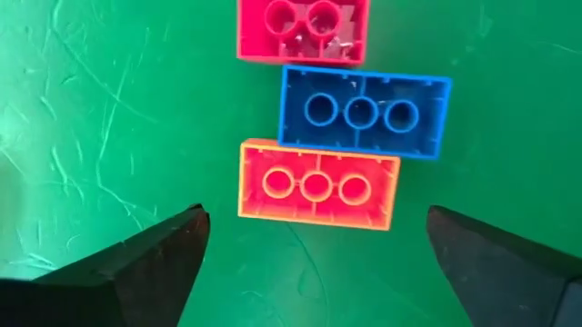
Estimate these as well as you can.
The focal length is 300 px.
Input: Report the distance the long orange block at pixel (304,185) lies ahead of the fingertips along the gripper's heading. Use cm.
Output: 2.8 cm.
Input: Please report the left/right offset of the long orange block at pixel (304,185) from the gripper. Use cm.
Output: 0.5 cm left.
